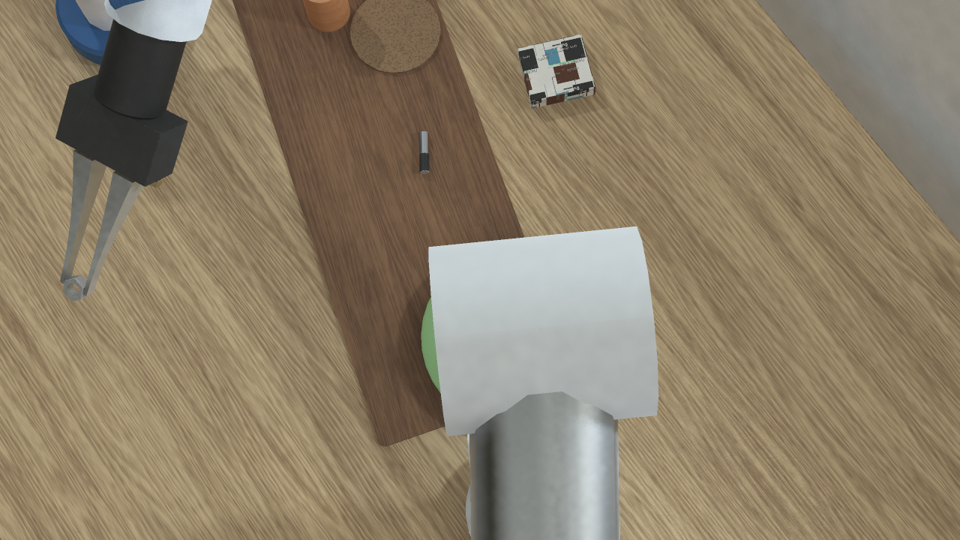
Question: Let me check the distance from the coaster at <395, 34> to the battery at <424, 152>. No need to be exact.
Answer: 14 centimetres

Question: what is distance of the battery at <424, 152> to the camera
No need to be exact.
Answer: 174 centimetres

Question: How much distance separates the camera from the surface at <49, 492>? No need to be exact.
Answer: 166 centimetres

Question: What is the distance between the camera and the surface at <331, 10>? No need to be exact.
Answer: 175 centimetres

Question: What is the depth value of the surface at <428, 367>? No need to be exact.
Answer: 166 centimetres

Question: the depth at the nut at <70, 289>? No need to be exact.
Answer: 142 centimetres

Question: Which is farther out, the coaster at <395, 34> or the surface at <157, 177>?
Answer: The coaster at <395, 34>

